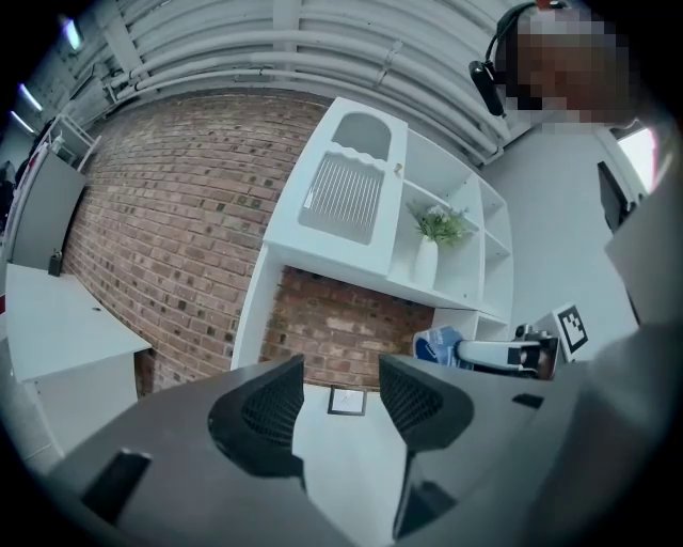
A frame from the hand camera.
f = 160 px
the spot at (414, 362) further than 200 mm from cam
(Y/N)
N.
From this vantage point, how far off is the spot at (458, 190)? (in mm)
670
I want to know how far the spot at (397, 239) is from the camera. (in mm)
700
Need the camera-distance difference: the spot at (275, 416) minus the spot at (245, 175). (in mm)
-592
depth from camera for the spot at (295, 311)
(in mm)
646
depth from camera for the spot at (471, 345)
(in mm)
151
